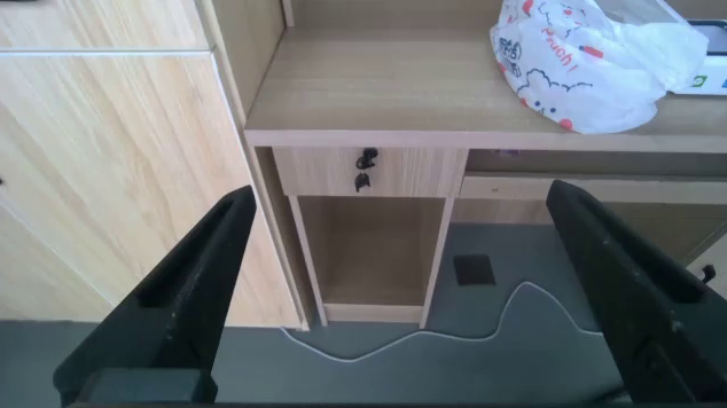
### I'd like the distance from the camera to the bag at x=583, y=56. Tell me briefly.
Around 489 mm.

### which of the surface at x=304, y=157 and the surface at x=548, y=343 does the camera see from farther away
Answer in a sentence.
The surface at x=548, y=343 is farther.

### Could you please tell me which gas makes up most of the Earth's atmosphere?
Nitrogen makes up most of the Earth's atmosphere.

### Which is nearest the camera out of the surface at x=352, y=242 and the surface at x=86, y=71? Answer in a sentence.
It looks like the surface at x=86, y=71 is nearer.

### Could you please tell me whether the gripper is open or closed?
The gripper is open.

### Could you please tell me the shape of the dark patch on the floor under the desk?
Roughly square

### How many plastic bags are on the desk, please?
There is one plastic bag on the desk.

